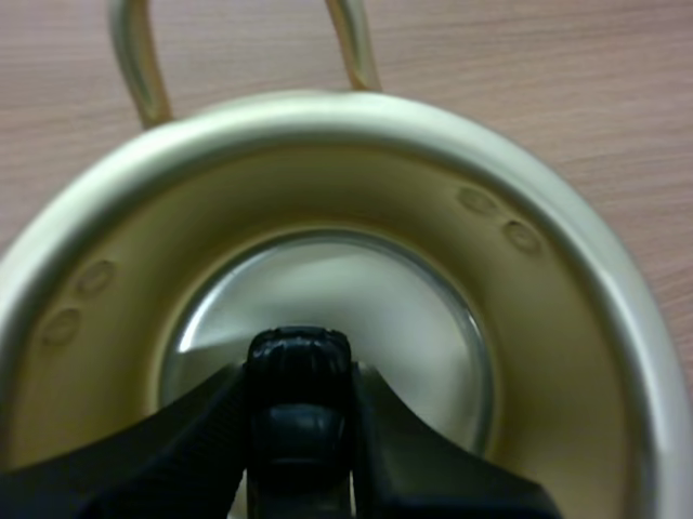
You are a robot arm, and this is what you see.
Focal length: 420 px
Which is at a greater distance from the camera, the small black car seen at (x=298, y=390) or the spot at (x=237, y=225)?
The spot at (x=237, y=225).
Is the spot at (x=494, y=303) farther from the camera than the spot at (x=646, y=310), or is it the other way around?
The spot at (x=494, y=303).
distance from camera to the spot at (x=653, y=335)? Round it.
10 cm.
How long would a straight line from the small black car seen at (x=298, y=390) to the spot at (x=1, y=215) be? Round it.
14 cm.
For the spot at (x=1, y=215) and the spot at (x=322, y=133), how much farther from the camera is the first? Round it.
6 cm.
